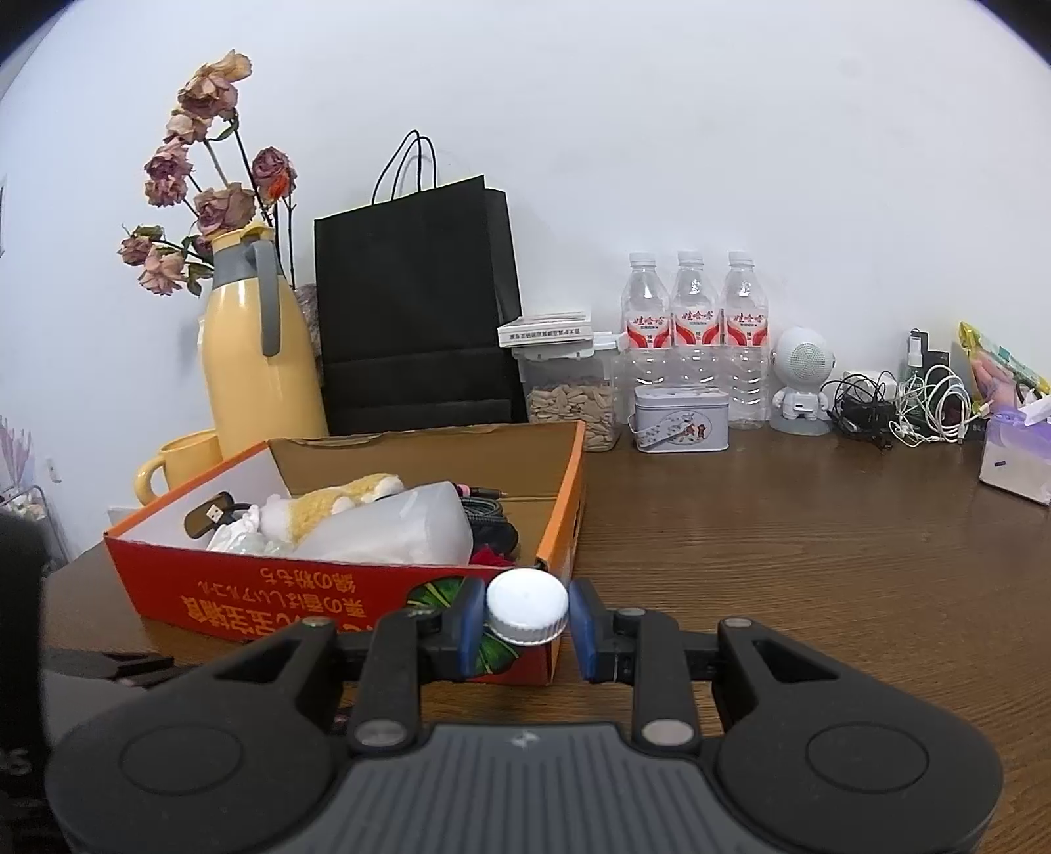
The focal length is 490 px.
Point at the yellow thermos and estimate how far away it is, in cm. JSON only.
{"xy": [261, 362], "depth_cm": 46.0}
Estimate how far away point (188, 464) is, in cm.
48.9
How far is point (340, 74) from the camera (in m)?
0.535
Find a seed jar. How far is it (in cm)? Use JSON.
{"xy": [571, 401], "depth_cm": 52.9}
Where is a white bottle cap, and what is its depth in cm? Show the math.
Pixel: (527, 605)
Edge pixels: (527, 567), (527, 647)
Size in the image = 647 - 567 = 80 px
True size ≈ 2.3 cm
Distance from the camera = focal length × true size / size in the image = 490 × 2.3 / 80 = 14.1 cm
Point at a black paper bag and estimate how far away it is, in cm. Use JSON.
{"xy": [414, 309], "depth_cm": 54.9}
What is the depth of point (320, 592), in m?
0.217
